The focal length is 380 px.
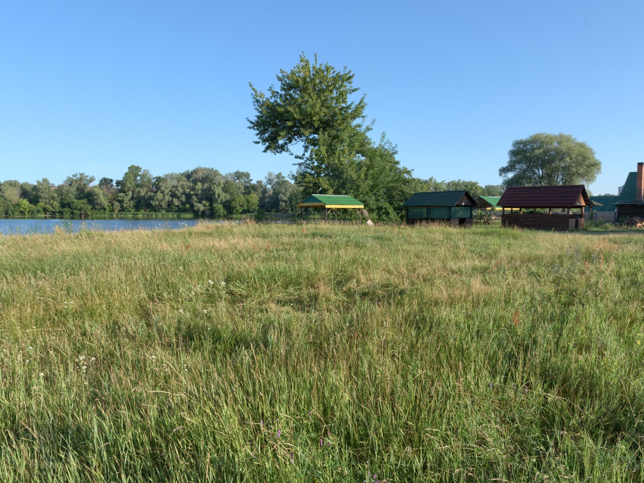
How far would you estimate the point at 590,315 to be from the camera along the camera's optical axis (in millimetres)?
4260

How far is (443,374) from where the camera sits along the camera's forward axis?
109 inches

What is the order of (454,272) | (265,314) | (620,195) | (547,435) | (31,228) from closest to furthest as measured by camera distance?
1. (547,435)
2. (265,314)
3. (454,272)
4. (31,228)
5. (620,195)

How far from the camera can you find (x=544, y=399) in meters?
2.69

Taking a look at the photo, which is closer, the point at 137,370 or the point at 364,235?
the point at 137,370

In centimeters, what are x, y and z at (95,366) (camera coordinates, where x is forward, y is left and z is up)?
(327, 199, -110)

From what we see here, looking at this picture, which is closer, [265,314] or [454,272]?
[265,314]

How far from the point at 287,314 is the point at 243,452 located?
10.1ft

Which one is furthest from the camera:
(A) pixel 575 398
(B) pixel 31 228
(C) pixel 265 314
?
(B) pixel 31 228

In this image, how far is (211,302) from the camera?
572 cm

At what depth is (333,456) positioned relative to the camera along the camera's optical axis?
2009mm

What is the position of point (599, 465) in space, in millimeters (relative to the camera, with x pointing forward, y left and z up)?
(1911, -1398, -1132)

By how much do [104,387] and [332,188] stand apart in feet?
133

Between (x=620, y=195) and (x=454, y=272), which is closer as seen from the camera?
(x=454, y=272)

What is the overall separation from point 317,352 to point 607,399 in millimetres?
2176

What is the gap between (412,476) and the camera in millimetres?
1908

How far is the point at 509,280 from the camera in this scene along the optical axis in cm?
650

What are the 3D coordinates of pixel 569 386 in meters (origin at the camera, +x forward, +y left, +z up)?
(2.82, -1.85, -1.08)

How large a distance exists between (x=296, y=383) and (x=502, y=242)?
1351cm

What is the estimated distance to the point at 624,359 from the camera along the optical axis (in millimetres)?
3226

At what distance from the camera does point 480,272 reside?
7.87m

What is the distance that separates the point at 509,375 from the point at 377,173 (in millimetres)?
43326

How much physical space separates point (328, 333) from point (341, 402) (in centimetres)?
160
